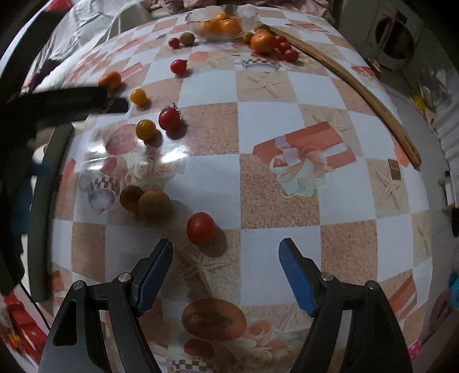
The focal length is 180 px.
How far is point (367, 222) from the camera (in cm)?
12.3
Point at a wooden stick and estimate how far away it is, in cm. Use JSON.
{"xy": [358, 89], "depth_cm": 15.3}
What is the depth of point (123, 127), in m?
0.176
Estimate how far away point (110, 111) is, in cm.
12.8
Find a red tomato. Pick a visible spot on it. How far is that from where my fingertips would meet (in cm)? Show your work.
Where the fingertips would meet: pixel (226, 244), depth ≈ 12.9 cm
Red tomato: pixel (200, 227), depth ≈ 12.0 cm
Forward = object depth - fingertip depth = 12.0 - 12.9 = -0.9 cm
Right of the fingertips ≈ -1.8 cm
Down from the fingertips ≈ -1.4 cm
Distance = √(forward² + right² + down²) = √((-0.9)² + (-1.8)² + (-1.4)²) = 2.5 cm
